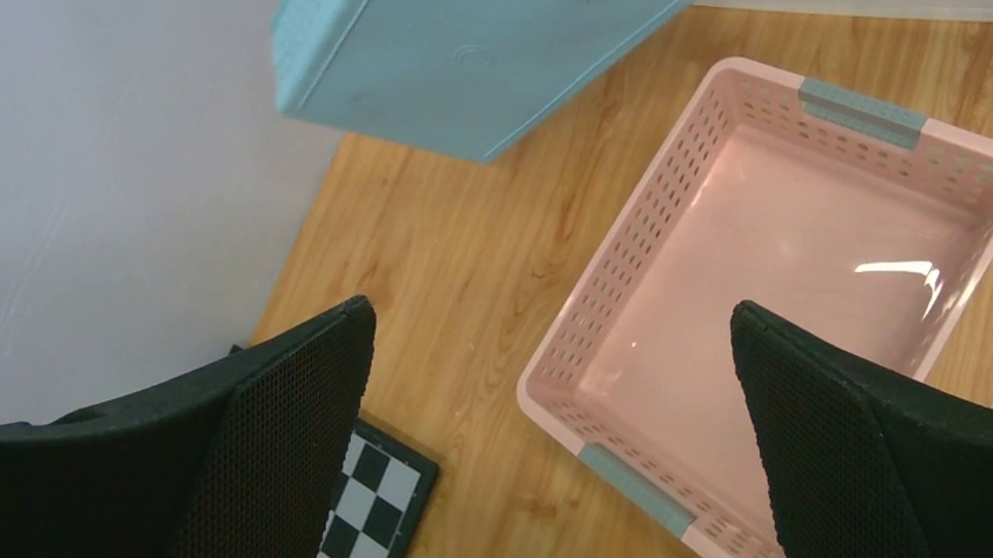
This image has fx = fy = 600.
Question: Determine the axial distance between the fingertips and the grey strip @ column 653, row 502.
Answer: 2.7 cm

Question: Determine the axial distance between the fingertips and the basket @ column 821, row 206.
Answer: 23.2 cm

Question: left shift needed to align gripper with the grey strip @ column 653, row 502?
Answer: no

